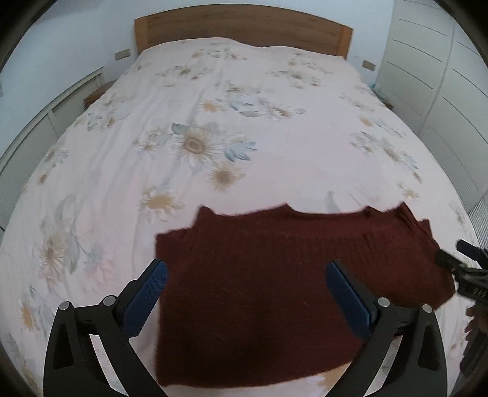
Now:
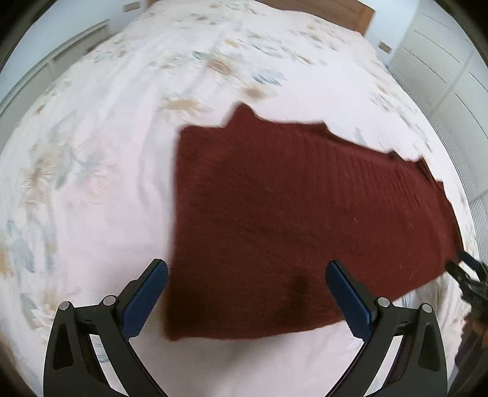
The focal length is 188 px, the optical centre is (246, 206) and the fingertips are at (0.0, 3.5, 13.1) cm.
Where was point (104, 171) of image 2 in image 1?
[107, 265]
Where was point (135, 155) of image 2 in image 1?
[128, 253]
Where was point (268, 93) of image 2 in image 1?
[236, 175]
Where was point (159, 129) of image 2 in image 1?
[143, 230]
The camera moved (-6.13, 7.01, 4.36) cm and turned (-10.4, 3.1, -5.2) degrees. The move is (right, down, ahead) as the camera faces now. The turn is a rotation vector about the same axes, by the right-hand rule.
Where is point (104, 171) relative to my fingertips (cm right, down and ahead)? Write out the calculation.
Match in image 1: (107, 265)
Lens distortion: too large to triangulate
Depth: about 17.1 cm
Right of the camera: about -16.6 cm
Down from the camera: about -4.1 cm
Offset = (right, down, depth) - fingertips = (-16.6, -4.1, 17.1) - (0.0, 3.5, 13.1) = (-16.6, -7.6, 4.0) cm
Between the fingers? no
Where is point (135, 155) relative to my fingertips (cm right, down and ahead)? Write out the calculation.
Match in image 1: (128, 253)
Lens distortion: too large to triangulate
Depth: about 18.6 cm
Right of the camera: about -12.9 cm
Down from the camera: about -5.9 cm
Offset = (right, down, depth) - fingertips = (-12.9, -5.9, 18.6) - (0.0, 3.5, 13.1) = (-12.9, -9.4, 5.5) cm
Between the fingers? no
